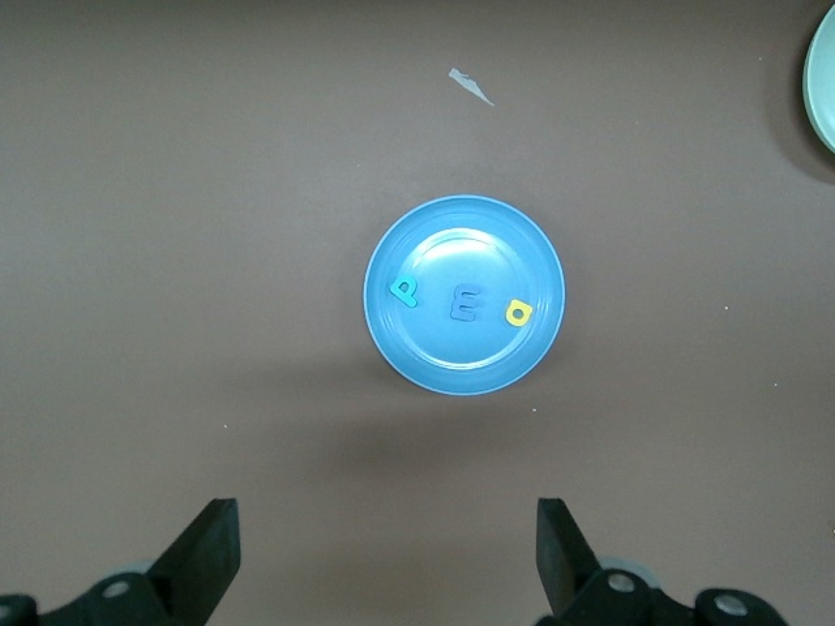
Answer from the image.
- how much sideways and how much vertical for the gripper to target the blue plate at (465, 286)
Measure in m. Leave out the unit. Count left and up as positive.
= -0.054, +0.064
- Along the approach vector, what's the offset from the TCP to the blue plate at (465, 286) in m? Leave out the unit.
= 0.355
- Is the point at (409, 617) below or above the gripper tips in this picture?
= below
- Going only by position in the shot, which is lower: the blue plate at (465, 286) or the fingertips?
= the fingertips
